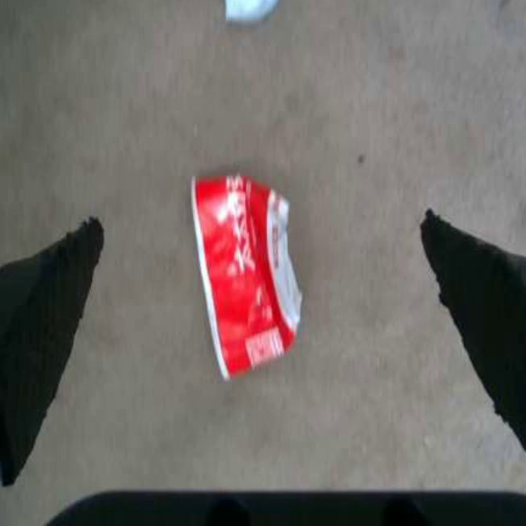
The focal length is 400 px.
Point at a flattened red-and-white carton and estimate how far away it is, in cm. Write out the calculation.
Position in the image: (245, 274)
Edges: (202, 279), (293, 267)
Size in pixels = √((293 − 202)² + (279 − 267)²) = 92 px
Actual size ≈ 10.0 cm
Depth = focal length × actual size ÷ size in pixels = 400 × 10.0 ÷ 92 = 43.5 cm
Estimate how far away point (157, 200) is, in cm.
43.6
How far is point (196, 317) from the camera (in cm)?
44.4
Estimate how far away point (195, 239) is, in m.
0.443
